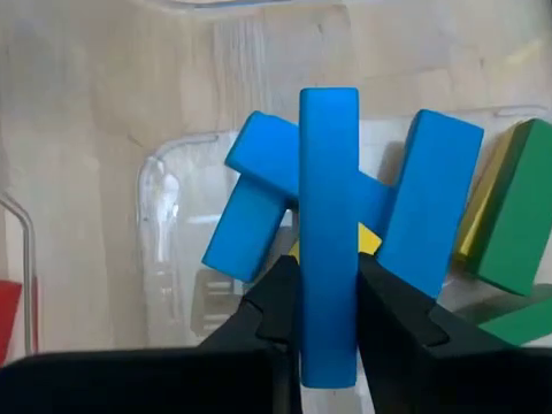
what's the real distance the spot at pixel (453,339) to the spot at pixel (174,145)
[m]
0.167 m
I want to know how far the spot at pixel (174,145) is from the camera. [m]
0.195 m
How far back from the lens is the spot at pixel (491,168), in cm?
17.8 cm
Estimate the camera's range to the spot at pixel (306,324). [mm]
86 mm
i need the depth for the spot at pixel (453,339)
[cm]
6.0 cm
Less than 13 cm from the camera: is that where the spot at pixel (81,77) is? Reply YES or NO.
NO
